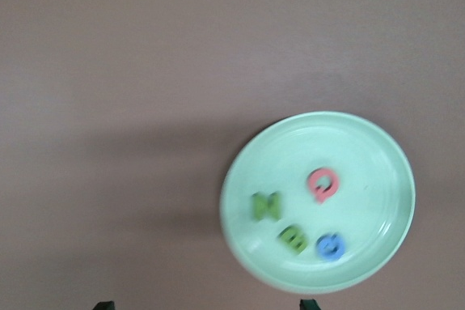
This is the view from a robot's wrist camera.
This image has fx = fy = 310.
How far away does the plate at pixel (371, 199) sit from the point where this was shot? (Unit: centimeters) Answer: 34
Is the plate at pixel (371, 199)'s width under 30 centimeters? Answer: Yes.
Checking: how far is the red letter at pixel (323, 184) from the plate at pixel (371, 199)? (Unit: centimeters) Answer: 6
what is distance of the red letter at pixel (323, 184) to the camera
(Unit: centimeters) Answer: 34
